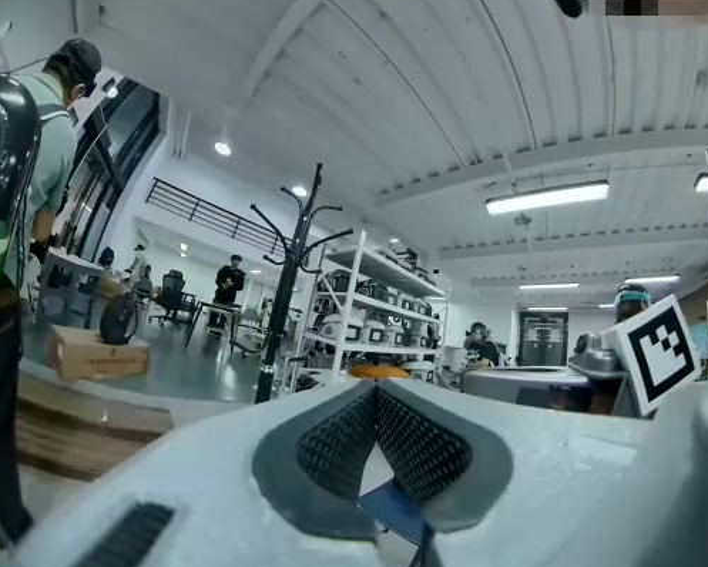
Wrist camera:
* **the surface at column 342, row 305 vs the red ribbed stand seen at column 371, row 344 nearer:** red ribbed stand not found
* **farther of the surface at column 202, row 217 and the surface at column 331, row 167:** the surface at column 202, row 217
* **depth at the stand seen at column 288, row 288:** 0.77 m
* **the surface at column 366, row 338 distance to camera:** 2.19 m
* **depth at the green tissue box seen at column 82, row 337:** not in the image
